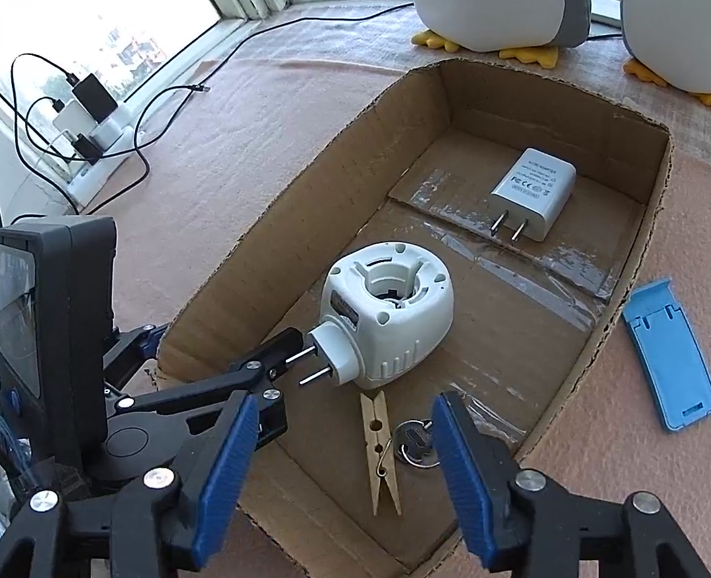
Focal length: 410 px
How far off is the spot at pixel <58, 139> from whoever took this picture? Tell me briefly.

The distance from the camera to the spot at pixel <58, 139> is 40.9 cm.

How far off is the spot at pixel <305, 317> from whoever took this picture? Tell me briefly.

The distance from the camera to the spot at pixel <305, 317> is 24.3 cm.

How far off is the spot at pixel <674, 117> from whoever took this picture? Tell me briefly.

The distance from the camera to the spot at pixel <674, 117> is 23.0 cm.

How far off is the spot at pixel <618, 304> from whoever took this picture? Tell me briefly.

The distance from the camera to the spot at pixel <618, 304> is 13.1 cm.

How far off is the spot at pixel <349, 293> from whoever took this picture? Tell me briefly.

The distance from the camera to the spot at pixel <349, 293> is 17.5 cm.

